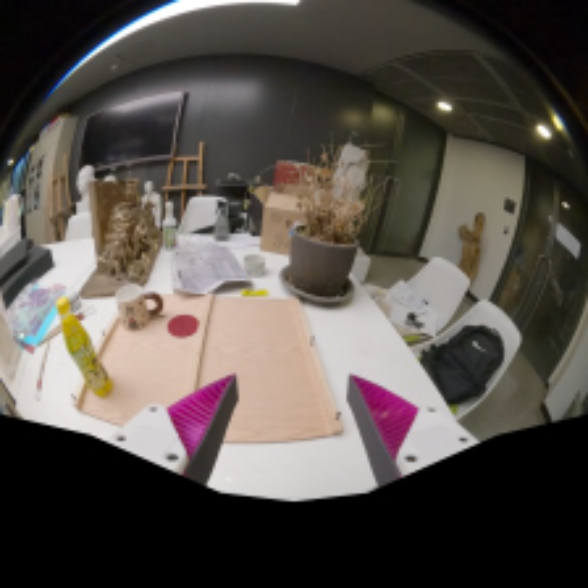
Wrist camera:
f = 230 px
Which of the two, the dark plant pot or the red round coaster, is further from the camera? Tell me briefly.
It would be the dark plant pot.

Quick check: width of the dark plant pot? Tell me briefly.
Best guess: 17.8 cm.

